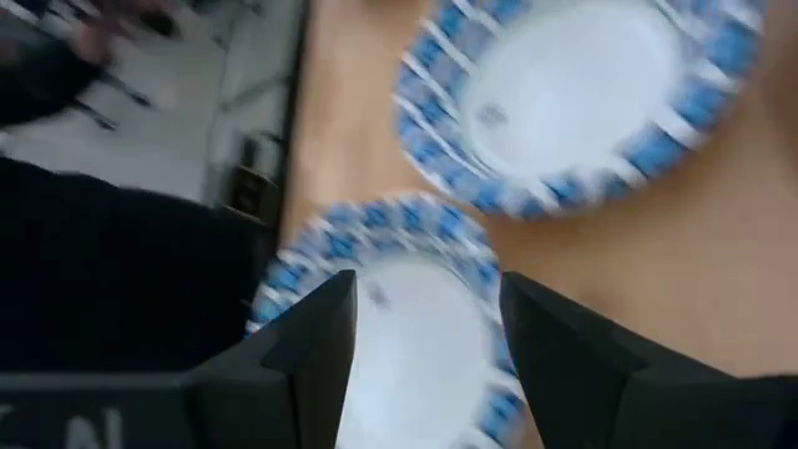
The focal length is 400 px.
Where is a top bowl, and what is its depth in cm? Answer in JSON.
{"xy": [561, 94], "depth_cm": 24.5}
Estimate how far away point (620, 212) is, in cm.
20.3
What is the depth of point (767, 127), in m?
0.179
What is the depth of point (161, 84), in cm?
210.7
